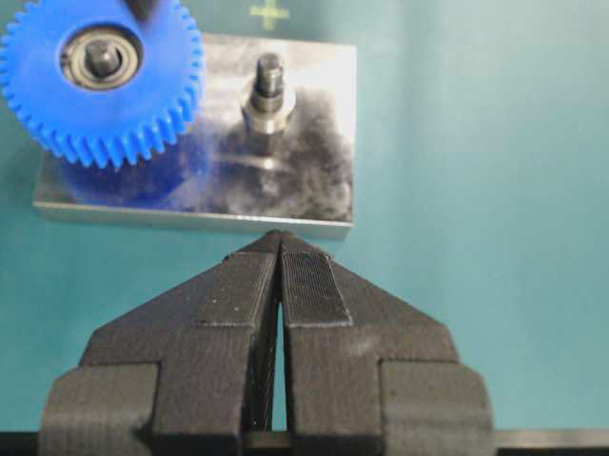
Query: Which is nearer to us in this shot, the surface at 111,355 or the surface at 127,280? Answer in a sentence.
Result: That's the surface at 111,355.
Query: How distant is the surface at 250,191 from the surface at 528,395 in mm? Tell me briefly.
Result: Best guess: 164 mm.
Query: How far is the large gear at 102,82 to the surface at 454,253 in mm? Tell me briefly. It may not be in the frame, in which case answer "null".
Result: Best guess: 186 mm.
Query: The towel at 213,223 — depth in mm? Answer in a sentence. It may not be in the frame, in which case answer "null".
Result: null
